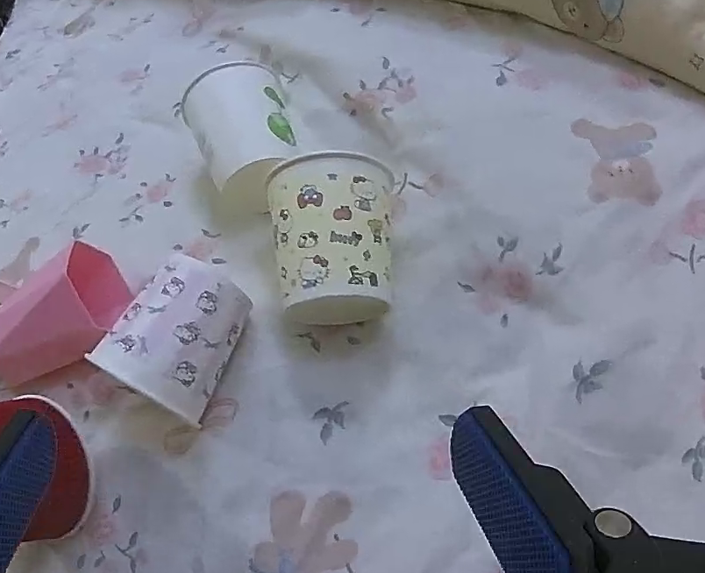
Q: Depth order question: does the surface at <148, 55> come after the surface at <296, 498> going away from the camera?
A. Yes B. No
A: A. Yes
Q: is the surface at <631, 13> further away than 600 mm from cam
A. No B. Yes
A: A. No
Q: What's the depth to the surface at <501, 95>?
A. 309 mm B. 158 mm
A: A. 309 mm
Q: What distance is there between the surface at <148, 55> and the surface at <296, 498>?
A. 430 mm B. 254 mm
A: A. 430 mm
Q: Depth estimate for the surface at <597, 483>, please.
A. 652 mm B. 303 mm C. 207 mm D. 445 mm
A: C. 207 mm
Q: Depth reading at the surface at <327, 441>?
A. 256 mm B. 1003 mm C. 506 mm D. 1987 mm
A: A. 256 mm
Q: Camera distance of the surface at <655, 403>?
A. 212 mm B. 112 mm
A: A. 212 mm
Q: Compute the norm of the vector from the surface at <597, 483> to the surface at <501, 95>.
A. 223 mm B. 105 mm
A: A. 223 mm
